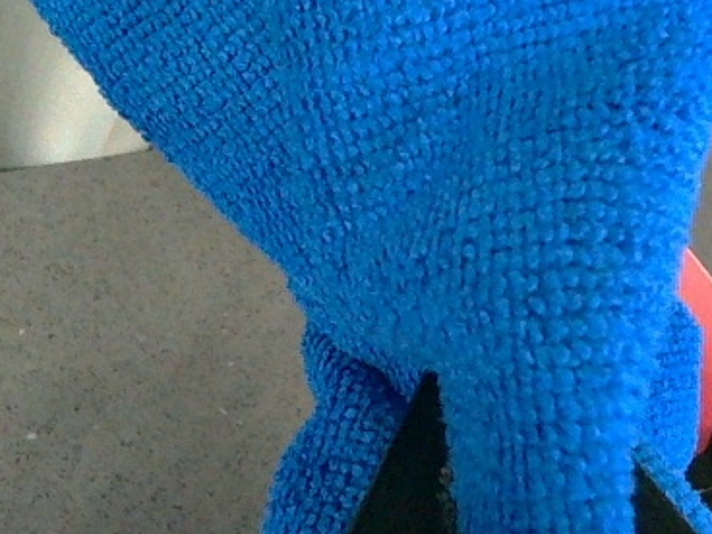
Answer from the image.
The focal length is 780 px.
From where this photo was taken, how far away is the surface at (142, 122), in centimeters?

I'd say 11.6 cm.

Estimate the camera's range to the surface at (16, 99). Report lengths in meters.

It's about 0.512 m away.

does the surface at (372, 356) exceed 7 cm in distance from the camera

yes

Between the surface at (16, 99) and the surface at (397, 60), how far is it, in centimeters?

Just about 48.4 cm.

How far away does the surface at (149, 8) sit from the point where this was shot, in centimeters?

Maybe 11.0 cm.

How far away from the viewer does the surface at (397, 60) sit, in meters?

Approximately 0.093 m.

